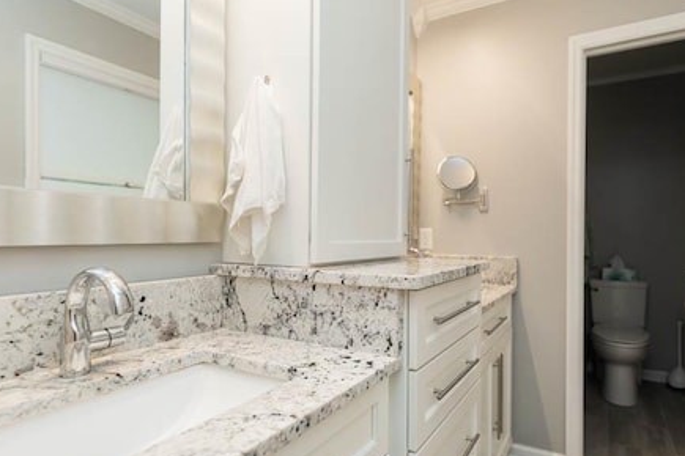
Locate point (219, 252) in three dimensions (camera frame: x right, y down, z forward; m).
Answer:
(-0.35, 0.07, 1.23)

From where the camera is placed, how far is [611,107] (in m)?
3.12

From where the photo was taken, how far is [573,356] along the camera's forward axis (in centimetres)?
178

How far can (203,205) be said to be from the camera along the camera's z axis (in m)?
1.16

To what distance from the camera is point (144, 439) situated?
2.70 ft

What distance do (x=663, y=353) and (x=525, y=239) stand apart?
2053 millimetres

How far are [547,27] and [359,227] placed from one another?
1.52 meters

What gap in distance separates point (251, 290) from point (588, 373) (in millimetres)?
3132

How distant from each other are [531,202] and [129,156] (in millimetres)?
1677

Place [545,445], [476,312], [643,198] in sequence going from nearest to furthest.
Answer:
1. [476,312]
2. [545,445]
3. [643,198]

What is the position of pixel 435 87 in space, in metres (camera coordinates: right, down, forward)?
(0.53, -0.78, 2.20)

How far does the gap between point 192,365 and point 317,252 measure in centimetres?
38

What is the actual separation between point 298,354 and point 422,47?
6.40 ft

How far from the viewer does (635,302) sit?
2.71 m

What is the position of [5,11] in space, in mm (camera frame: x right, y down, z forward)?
(-643, -419, 884)

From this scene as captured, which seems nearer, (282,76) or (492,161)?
(282,76)

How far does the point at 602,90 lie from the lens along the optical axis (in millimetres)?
3175

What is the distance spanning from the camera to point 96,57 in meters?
1.00

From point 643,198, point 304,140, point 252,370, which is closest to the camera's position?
point 252,370

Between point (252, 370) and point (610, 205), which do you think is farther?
point (610, 205)

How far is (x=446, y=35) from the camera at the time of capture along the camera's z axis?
2181 mm

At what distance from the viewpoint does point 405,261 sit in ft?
4.52

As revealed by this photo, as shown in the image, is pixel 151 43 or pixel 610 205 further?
pixel 610 205
